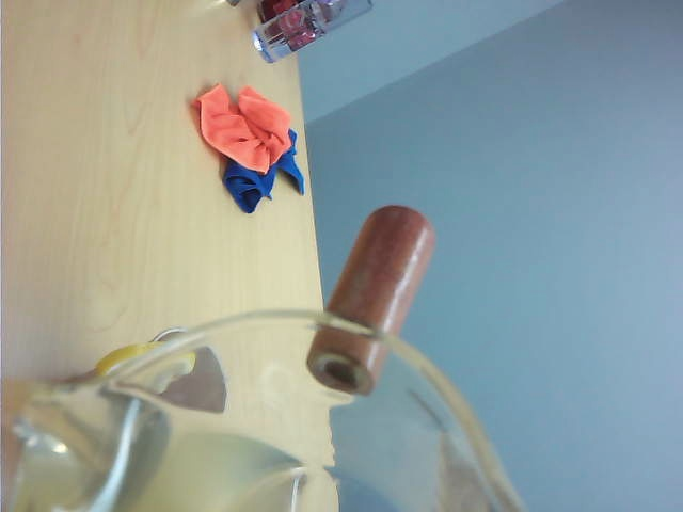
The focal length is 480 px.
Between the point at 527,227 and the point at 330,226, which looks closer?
the point at 527,227

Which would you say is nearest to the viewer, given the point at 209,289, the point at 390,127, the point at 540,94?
the point at 209,289

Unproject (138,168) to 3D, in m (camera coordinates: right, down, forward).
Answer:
(-0.208, -0.086, 0.485)

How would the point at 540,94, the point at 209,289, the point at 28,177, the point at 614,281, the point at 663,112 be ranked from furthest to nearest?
the point at 540,94
the point at 663,112
the point at 614,281
the point at 209,289
the point at 28,177

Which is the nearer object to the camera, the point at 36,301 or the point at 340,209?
the point at 36,301

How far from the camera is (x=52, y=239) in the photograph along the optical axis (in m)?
0.372

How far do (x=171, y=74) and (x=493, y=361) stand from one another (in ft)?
4.380

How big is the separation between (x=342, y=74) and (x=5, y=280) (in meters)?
2.309

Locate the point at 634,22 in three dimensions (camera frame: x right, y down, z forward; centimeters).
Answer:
(117.6, -95.0, 199.1)

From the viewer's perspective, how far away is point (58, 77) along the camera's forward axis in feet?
1.403

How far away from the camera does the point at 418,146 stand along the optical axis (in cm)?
221.3

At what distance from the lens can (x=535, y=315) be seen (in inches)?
62.76

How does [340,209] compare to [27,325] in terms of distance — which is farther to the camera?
[340,209]

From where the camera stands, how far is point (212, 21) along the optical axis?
73.9 cm

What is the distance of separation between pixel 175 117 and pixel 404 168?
5.571 feet

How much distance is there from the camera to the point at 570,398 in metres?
1.431

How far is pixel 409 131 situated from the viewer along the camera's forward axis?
7.506ft

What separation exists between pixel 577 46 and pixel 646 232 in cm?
94.8

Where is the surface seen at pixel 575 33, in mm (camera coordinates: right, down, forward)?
(985, -955, 2106)

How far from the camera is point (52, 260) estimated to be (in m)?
0.366

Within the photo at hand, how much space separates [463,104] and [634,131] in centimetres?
72.1

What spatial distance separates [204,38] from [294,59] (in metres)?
0.356

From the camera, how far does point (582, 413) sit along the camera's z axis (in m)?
1.399
